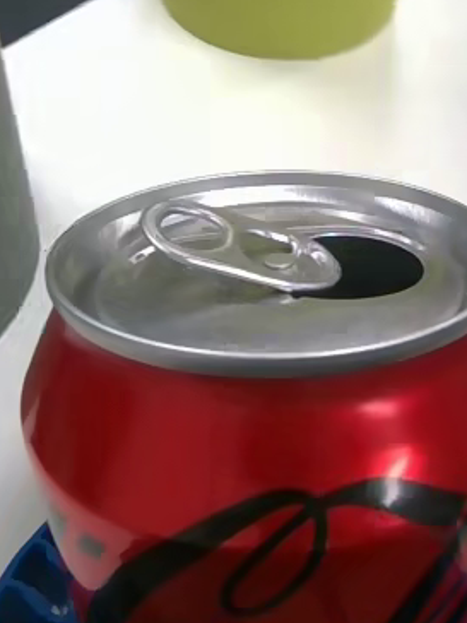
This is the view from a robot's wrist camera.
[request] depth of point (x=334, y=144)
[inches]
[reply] 14.1 inches.
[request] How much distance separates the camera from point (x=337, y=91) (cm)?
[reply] The depth is 38.5 centimetres.
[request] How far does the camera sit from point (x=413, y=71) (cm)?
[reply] The camera is 39.6 centimetres from point (x=413, y=71).
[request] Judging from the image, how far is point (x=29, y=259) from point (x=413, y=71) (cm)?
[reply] About 25.2 centimetres, straight-line.
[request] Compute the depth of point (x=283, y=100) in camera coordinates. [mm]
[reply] 379 millimetres.
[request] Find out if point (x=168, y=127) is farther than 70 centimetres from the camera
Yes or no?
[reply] No
